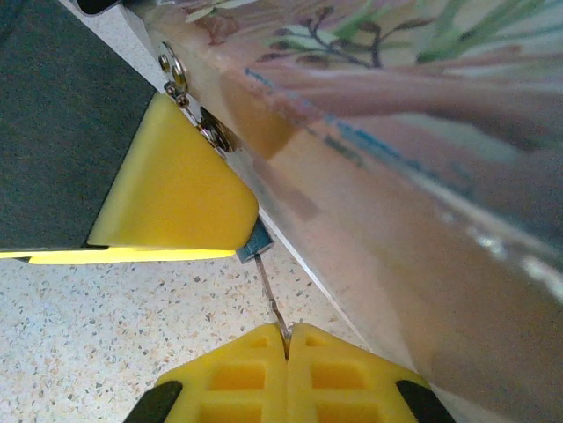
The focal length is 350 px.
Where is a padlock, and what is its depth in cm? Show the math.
Pixel: (256, 242)
Edges: (243, 262), (266, 229)
Size in pixels = √((266 - 243)² + (262 - 229)²) = 40 px
Real size ≈ 1.2 cm
Depth = focal length · real size / size in pixels = 350 · 1.2 / 40 = 10.5 cm
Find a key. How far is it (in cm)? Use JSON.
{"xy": [266, 292], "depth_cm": 17.7}
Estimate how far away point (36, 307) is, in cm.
22.4
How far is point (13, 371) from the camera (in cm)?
20.4
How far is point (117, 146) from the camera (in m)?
0.073
